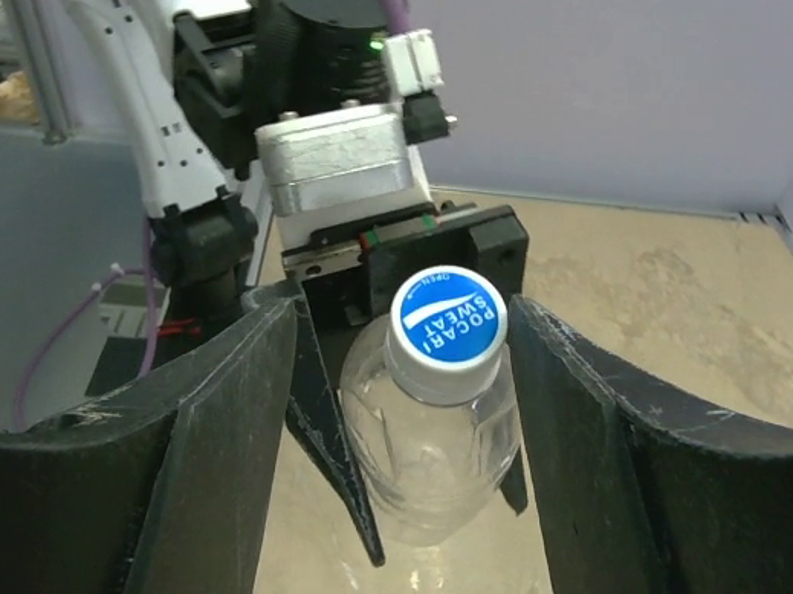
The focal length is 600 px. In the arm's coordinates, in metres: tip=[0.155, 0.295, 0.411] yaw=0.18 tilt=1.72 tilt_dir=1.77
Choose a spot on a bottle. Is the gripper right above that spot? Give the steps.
Bottle: pixel (428, 388)
Going straight down, the gripper lands at: (399, 308)
Offset right in the image ≈ 0.008 m
Offset up in the image ≈ -0.016 m
Image right, in the arm's axes = (cos(yaw), sin(yaw)) = (cos(0.18), sin(0.18)) = (0.984, 0.179)
Image up, in the arm's axes = (-sin(yaw), cos(yaw)) = (-0.179, 0.984)
Move = offset right × image right + offset up × image up = 0.008 × (0.984, 0.179) + (-0.016) × (-0.179, 0.984) = (0.011, -0.014) m
Target = tip + move = (0.155, 0.295) + (0.011, -0.014) = (0.166, 0.281) m
Length of the move = √(0.011² + (-0.014)²) = 0.018 m
Lined up (within 0.02 m)? 0.018 < 0.02, so yes
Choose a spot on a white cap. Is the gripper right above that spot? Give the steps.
White cap: pixel (448, 315)
Going straight down, the gripper lands at: (399, 308)
Offset right in the image ≈ 0.011 m
Offset up in the image ≈ -0.005 m
Image right, in the arm's axes = (cos(yaw), sin(yaw)) = (cos(0.18), sin(0.18)) = (0.984, 0.179)
Image up, in the arm's axes = (-sin(yaw), cos(yaw)) = (-0.179, 0.984)
Move = offset right × image right + offset up × image up = 0.011 × (0.984, 0.179) + (-0.005) × (-0.179, 0.984) = (0.012, -0.003) m
Target = tip + move = (0.155, 0.295) + (0.012, -0.003) = (0.167, 0.292) m
Length of the move = √(0.012² + (-0.003)²) = 0.012 m
Lined up (within 0.02 m)? 0.012 < 0.02, so yes
